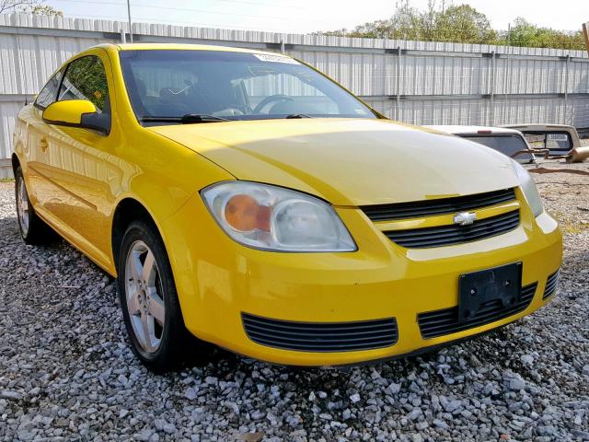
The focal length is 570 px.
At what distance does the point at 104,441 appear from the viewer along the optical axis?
6.70ft

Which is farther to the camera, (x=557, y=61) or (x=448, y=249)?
(x=557, y=61)

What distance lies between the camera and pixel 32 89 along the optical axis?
31.2 ft

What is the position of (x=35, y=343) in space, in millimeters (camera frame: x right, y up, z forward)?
(-1306, -615, 2855)

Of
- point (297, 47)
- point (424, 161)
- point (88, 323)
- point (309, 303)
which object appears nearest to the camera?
point (309, 303)

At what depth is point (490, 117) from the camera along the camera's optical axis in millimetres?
16188

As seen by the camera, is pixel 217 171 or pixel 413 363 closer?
pixel 217 171

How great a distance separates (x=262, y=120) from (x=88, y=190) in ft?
3.20

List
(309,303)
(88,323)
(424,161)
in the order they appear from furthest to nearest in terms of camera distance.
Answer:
1. (88,323)
2. (424,161)
3. (309,303)

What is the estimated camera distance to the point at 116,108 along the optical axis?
2754 mm

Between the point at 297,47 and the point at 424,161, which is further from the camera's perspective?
the point at 297,47

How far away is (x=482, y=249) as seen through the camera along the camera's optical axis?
207cm

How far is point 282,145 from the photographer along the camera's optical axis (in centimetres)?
232

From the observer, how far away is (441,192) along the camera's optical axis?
6.82 ft

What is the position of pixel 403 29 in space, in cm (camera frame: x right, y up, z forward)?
(642, 1124, 3334)

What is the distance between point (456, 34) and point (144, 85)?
3868cm

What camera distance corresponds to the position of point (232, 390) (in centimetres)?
233

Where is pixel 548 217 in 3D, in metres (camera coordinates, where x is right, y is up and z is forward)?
(1.14, 0.01, 2.54)

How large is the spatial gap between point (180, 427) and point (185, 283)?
0.54 m

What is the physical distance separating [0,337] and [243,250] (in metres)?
1.77

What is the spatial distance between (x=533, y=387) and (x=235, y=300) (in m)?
1.35

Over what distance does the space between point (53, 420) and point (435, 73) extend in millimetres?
14271

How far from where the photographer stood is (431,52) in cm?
1471
